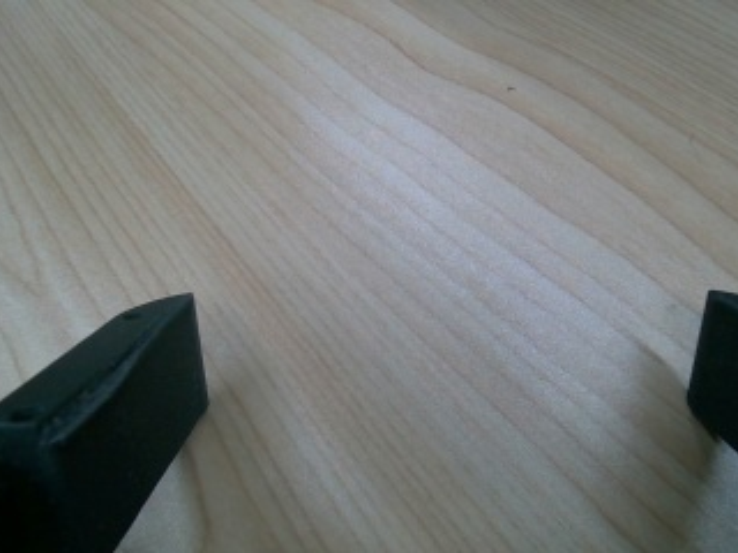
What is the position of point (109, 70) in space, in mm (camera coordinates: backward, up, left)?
(-139, 56, 70)

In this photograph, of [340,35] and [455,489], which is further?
[340,35]

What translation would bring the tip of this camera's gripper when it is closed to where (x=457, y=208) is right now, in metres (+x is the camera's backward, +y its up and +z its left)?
(-0.001, 0.022, -0.005)

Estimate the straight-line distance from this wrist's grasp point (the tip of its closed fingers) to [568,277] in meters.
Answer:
0.03

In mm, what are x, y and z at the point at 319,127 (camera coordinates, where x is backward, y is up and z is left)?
(-125, 37, 12)

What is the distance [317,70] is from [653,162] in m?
0.09

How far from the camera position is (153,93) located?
13.4 cm

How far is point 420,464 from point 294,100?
9.3 centimetres

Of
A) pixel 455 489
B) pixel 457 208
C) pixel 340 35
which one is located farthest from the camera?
pixel 340 35

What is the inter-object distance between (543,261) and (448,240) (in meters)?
0.02

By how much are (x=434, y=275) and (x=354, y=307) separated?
1.8 centimetres

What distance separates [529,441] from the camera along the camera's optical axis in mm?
91

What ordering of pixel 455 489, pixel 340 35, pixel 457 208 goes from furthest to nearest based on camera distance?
pixel 340 35 → pixel 457 208 → pixel 455 489

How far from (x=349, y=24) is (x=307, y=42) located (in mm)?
13

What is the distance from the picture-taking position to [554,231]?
0.360 feet

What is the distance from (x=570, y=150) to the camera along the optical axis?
11.9 centimetres

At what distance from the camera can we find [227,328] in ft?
0.34

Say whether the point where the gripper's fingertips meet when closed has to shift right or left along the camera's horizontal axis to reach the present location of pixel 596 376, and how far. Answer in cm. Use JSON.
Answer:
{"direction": "right", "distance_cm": 2.9}

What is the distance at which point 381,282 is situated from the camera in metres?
0.11

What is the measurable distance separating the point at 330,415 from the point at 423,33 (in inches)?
4.18

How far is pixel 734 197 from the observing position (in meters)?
0.11

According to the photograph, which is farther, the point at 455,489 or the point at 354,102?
the point at 354,102

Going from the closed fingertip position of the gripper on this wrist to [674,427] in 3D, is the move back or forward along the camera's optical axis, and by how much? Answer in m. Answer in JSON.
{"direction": "back", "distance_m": 0.021}

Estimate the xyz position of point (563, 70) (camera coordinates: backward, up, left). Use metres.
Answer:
(-0.130, 0.055, -0.052)

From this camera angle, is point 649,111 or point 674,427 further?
point 649,111

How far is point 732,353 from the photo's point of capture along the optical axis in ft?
0.23

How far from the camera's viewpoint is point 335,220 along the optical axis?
113 millimetres
